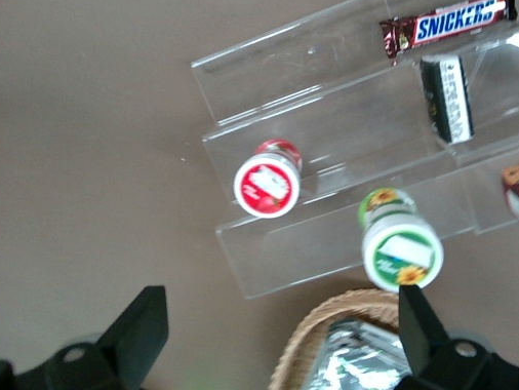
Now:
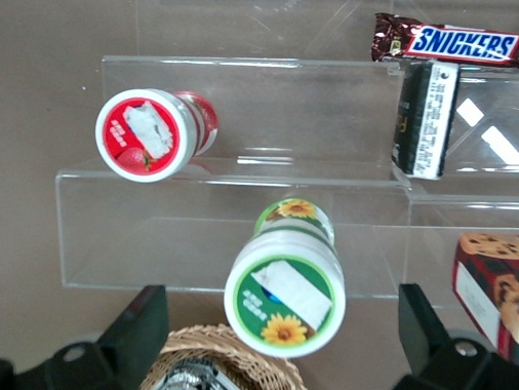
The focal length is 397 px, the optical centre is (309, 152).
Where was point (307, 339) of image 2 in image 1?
[425, 274]
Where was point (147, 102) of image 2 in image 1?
[262, 166]
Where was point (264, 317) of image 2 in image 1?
[395, 271]
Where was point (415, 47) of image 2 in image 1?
[419, 37]
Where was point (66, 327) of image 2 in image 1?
[237, 332]
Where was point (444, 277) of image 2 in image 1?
[500, 202]
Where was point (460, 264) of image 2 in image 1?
[507, 192]
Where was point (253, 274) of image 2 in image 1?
[379, 249]
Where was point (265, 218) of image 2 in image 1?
[364, 210]
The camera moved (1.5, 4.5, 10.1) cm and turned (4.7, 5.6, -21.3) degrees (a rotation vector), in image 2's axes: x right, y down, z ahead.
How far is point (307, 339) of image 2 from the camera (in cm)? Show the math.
Match in image 1: (425, 274)
Lens distortion: small
With the camera's turn undone = (425, 274) rotated by (-4.7, -5.6, 21.3) degrees = (329, 335)
Shift in x = 329 - 307 = 22 px
Pixels from centre = 329 - 309 = 20 px
Depth = (focal length · move right - pixels from centre · move ahead) / shift = (397 · 1.5 - 20 · 10.1) / 22 = (595.5 - 202) / 22 = 393.5 / 22 = 17.9 cm
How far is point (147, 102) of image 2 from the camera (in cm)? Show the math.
Match in image 1: (262, 166)
Lens distortion: small
With the camera's turn undone = (262, 166) rotated by (-4.7, -5.6, 21.3) degrees = (215, 173)
Shift in y = 173 - 102 = 71 px
Pixels from centre = 173 - 152 = 21 px
Depth = (focal length · move down - pixels from centre · move ahead) / shift = (397 · 4.5 - 21 · 10.1) / 71 = (1786.5 - 212.1) / 71 = 1574.4 / 71 = 22.2 cm
